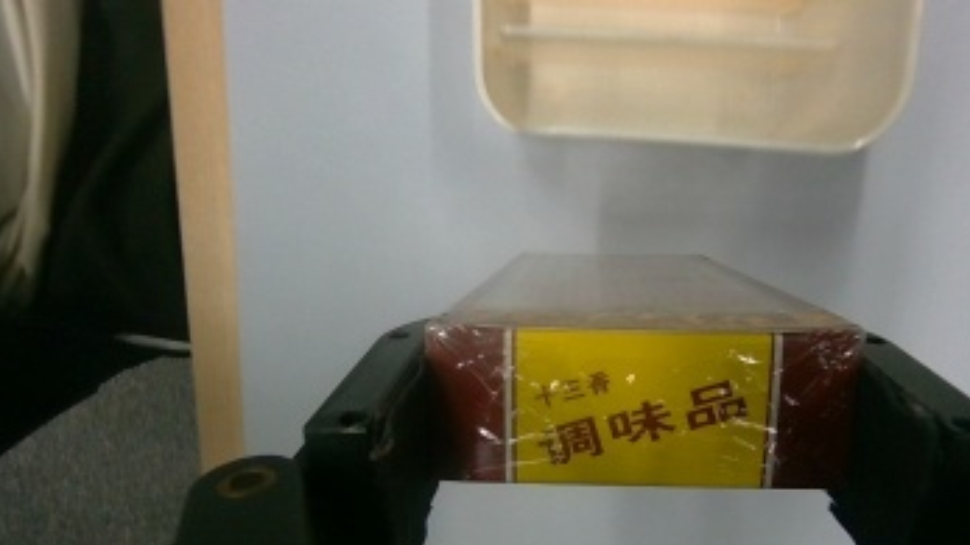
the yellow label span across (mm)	19
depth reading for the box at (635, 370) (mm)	72
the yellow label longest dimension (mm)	31
